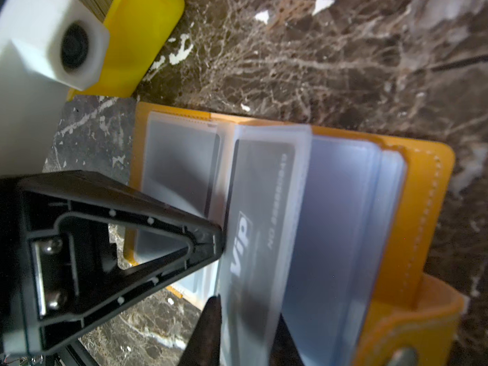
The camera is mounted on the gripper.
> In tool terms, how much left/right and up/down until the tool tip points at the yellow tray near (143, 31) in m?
Left by 0.052 metres, up by 0.096 metres
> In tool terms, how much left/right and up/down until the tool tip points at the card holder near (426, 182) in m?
Right by 0.060 metres, up by 0.053 metres
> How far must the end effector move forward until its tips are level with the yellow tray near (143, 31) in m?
About 0.091 metres
